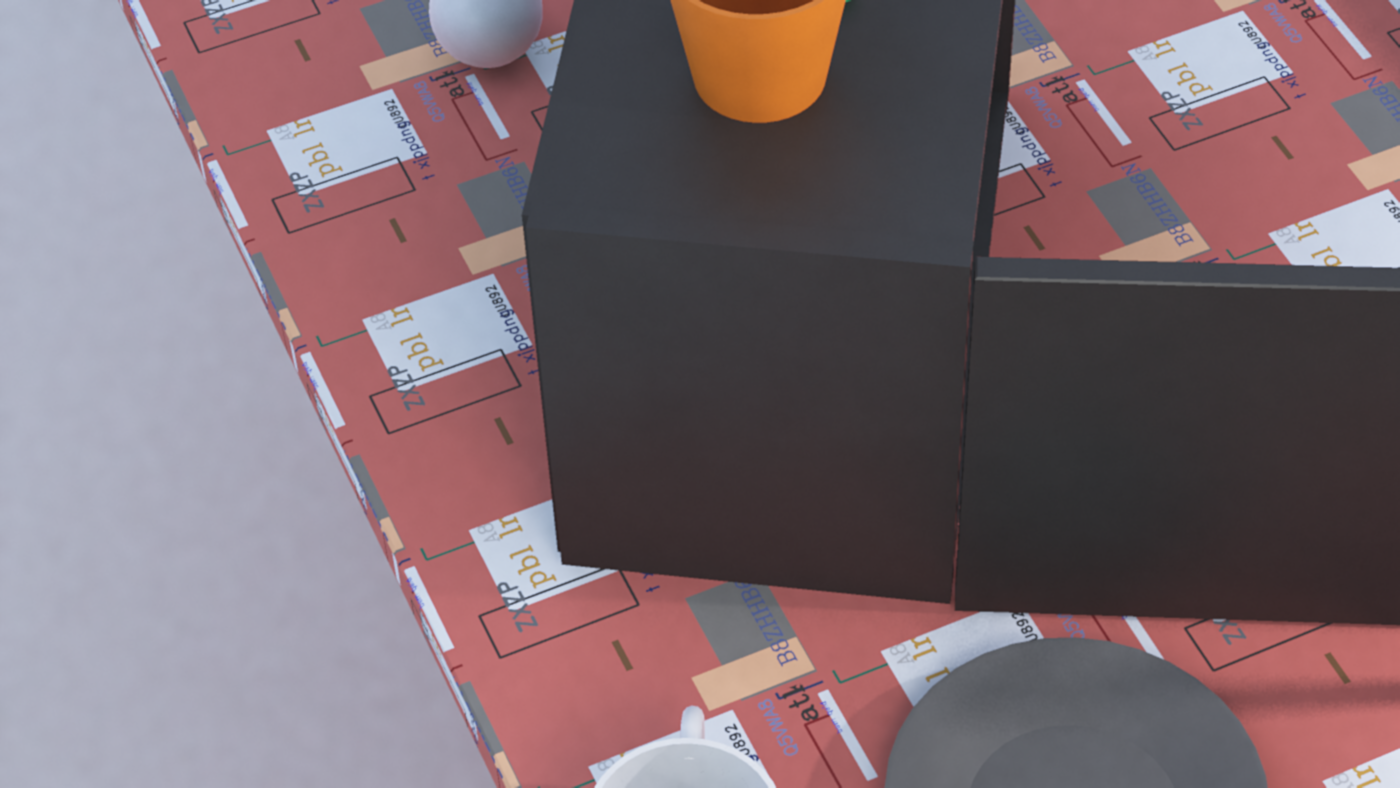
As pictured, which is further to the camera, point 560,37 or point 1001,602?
point 560,37

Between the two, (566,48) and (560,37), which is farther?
(560,37)

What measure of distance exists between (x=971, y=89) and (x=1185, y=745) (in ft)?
1.114

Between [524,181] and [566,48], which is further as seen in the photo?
[524,181]

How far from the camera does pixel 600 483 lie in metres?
1.563

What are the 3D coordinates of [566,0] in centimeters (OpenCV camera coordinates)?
(-8.1, -23.8, 188.9)

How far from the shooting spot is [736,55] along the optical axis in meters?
1.415

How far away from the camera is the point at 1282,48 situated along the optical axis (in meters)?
1.846

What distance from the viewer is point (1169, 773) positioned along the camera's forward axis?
1.528 metres

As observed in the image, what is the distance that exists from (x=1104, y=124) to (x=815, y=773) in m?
0.473

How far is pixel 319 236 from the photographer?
1.773 m

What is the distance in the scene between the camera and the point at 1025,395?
1.456m

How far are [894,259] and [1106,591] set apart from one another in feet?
0.858

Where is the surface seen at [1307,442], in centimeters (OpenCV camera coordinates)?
(28.6, 2.3, 147.1)

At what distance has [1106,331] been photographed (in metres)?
1.417

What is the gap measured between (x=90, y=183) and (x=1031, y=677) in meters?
1.447

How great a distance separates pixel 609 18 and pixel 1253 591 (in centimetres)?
43.0

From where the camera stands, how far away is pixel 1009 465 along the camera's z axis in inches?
58.98

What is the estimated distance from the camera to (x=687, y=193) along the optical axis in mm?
1432

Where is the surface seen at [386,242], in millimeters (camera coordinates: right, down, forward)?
(-177, -86, 1769)

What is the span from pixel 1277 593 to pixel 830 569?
8.85 inches
